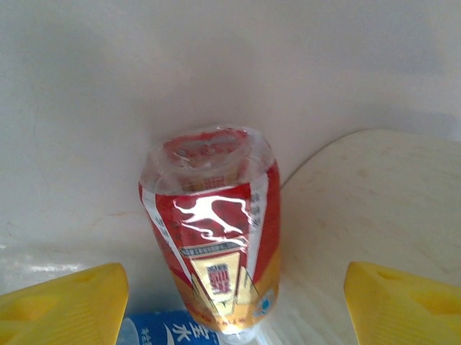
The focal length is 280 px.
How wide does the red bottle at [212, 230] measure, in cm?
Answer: 5.5
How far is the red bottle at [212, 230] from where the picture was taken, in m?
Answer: 0.110
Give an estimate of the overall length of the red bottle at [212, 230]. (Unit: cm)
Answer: 10.7
